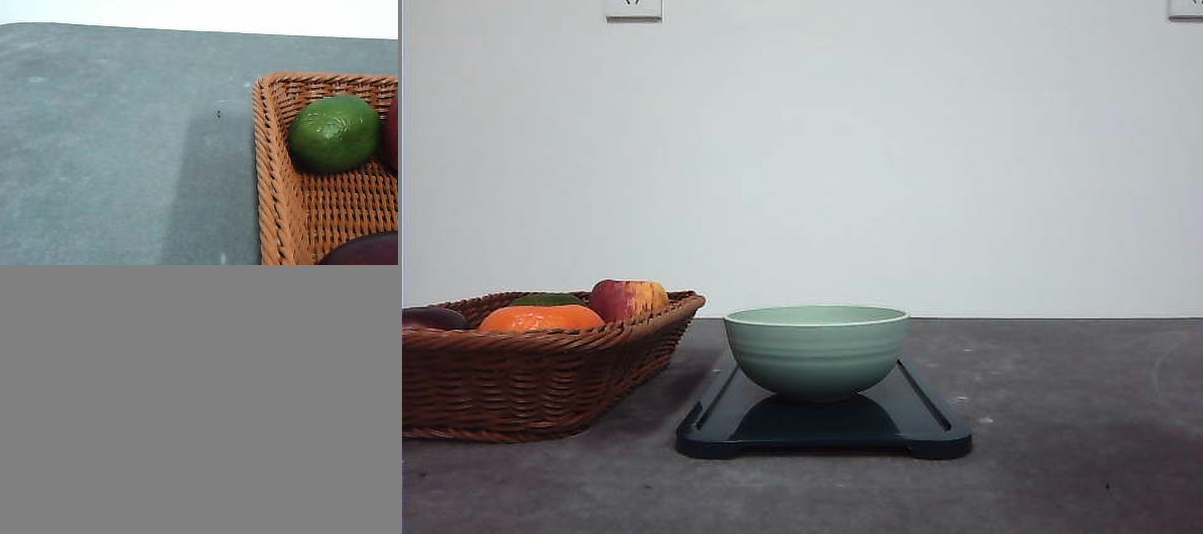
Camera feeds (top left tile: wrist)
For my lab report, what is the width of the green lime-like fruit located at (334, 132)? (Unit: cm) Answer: 7.2 centimeters.
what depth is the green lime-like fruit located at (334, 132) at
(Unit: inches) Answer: 13.0 inches.
